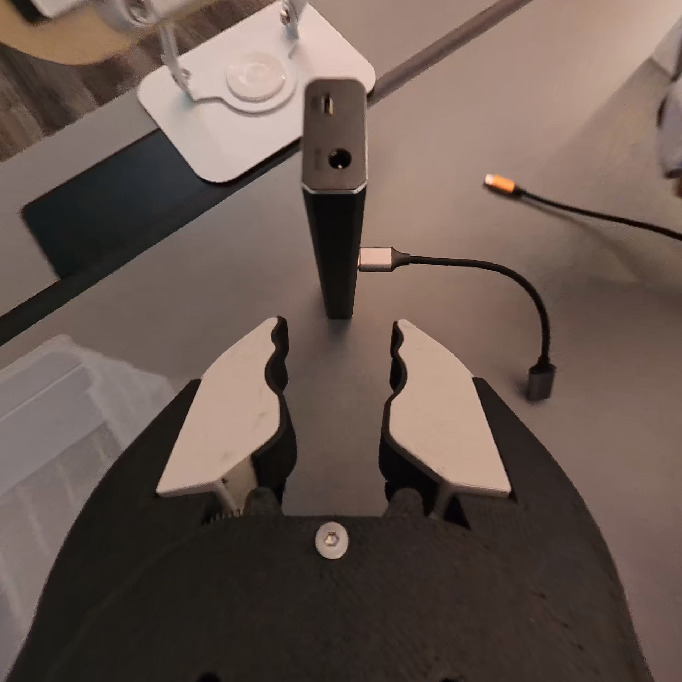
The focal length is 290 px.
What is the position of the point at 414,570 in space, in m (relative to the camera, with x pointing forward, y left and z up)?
(0.046, -0.012, -0.037)

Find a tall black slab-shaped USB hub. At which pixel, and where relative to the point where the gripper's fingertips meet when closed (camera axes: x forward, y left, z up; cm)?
(335,236), offset (-1.4, 0.2, 3.8)

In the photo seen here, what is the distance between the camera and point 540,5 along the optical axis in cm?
33.5

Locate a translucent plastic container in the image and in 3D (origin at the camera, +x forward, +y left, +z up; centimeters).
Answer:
[55, 424], at (21.4, 21.3, -6.3)

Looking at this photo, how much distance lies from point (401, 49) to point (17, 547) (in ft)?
1.969

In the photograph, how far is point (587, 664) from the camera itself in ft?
0.124

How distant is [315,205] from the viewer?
10.8 centimetres

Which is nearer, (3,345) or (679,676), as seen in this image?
(679,676)

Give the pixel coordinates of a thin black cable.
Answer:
[502, 183]

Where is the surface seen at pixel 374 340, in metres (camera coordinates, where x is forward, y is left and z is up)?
(0.259, -0.030, 0.000)

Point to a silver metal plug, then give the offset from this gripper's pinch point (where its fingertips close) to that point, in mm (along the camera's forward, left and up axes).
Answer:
(376, 259), offset (36, -23, 42)

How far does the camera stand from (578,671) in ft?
0.122

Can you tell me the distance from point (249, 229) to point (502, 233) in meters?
0.247

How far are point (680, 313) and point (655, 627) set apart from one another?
0.254 meters

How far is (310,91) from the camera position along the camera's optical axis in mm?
109

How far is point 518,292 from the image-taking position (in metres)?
0.267

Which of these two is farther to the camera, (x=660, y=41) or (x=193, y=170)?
(x=660, y=41)

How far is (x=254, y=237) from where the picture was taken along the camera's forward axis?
0.920 feet

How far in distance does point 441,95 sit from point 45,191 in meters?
0.427

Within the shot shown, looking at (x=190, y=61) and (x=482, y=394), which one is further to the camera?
(x=190, y=61)

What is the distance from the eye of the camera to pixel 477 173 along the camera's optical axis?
292mm

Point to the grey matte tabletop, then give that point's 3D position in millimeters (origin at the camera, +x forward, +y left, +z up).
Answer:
(184, 295), at (269, 147, 43)
